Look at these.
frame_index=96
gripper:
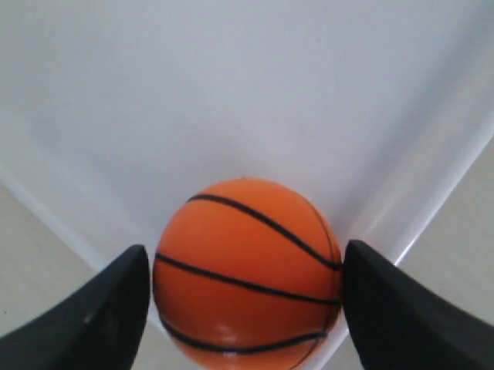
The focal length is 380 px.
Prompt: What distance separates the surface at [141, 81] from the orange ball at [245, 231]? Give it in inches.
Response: 3.9 inches.

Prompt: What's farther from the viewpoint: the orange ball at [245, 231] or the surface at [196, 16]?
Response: The surface at [196, 16].

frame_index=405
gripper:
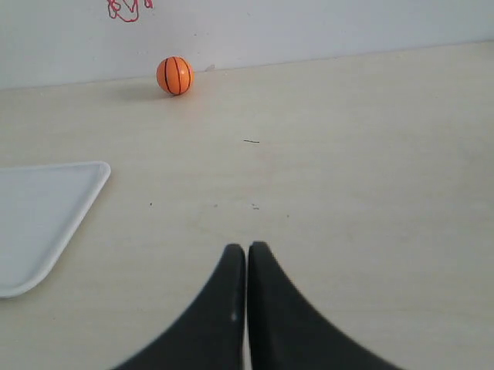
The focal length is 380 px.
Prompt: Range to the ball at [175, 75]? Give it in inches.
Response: 23.9 inches.

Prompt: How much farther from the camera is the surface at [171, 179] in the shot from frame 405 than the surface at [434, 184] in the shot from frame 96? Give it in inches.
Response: 12.1 inches.

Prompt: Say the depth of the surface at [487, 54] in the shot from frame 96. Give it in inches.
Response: 5.4 inches.

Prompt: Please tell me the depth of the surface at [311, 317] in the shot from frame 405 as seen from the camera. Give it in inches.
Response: 3.0 inches.

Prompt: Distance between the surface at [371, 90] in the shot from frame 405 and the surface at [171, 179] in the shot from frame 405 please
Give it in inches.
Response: 12.0 inches.

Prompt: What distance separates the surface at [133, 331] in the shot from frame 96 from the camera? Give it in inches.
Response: 2.8 inches.

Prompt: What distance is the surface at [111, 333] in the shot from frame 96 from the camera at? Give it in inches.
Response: 2.8 inches.

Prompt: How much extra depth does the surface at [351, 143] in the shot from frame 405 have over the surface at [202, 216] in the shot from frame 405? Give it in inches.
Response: 2.3 inches.

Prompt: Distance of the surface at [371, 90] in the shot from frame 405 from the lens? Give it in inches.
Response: 21.2 inches.

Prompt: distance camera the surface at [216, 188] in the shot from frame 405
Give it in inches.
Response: 16.4 inches.

